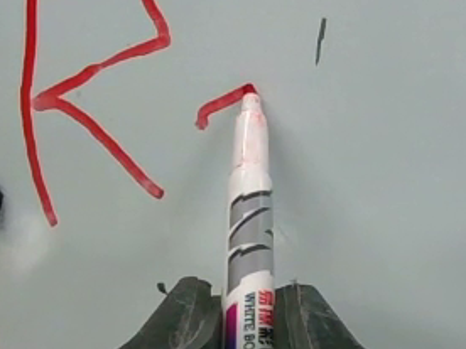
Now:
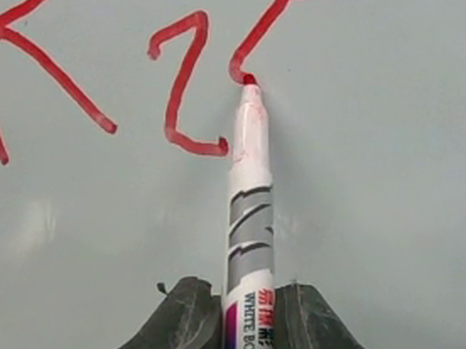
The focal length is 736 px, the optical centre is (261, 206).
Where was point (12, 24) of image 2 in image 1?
[65, 95]
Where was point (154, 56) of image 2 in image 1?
[202, 126]
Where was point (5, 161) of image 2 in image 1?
[54, 222]
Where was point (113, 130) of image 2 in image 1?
[160, 195]
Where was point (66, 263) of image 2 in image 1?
[111, 321]
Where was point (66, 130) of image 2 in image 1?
[115, 195]
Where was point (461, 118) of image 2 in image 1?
out of view
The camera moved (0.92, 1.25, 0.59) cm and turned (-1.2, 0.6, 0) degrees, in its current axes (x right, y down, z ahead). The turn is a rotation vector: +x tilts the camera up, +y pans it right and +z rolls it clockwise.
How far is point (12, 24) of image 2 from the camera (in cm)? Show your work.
Same point in image 1: (65, 95)
Lens distortion: small
With the camera's turn undone = (65, 95) rotated by (1.2, -0.6, 0) degrees = (56, 79)
Parallax in y = 79 - 24 = 55 px
Pixels from centre = 79 - 206 = -127 px
Depth = (focal length * move down - pixels from centre * move ahead) / parallax = (736 * 1.25 - (-127) * 0.59) / 55 = (920 - (-74.93)) / 55 = 994.93 / 55 = 18.1 cm
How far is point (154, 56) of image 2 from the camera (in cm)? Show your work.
Same point in image 1: (202, 126)
Lens distortion: small
With the camera's turn undone = (202, 126) rotated by (1.2, -0.6, 0) degrees = (194, 110)
Parallax in y = 110 - 56 = 54 px
Pixels from centre = 110 - 206 = -96 px
Depth = (focal length * move down - pixels from centre * move ahead) / parallax = (736 * 1.25 - (-96) * 0.59) / 54 = (920 - (-56.64)) / 54 = 976.64 / 54 = 18.1 cm
